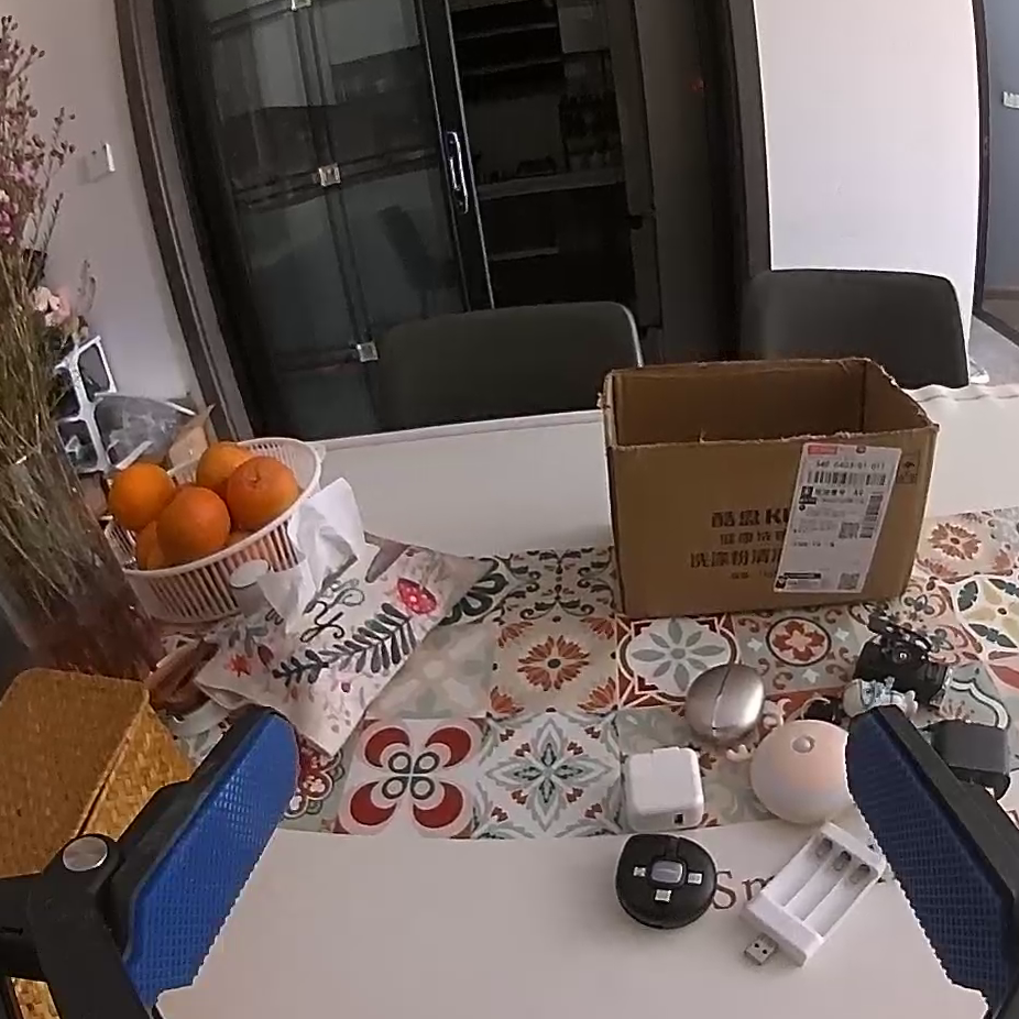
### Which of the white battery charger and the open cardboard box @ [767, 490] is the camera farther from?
The open cardboard box

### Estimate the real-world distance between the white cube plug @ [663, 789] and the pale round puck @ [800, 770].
0.082m

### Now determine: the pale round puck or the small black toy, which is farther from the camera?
The small black toy

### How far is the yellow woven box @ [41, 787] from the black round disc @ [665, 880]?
0.392m

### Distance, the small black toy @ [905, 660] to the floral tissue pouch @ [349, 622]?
0.398m

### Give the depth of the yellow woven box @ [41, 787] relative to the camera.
0.311m

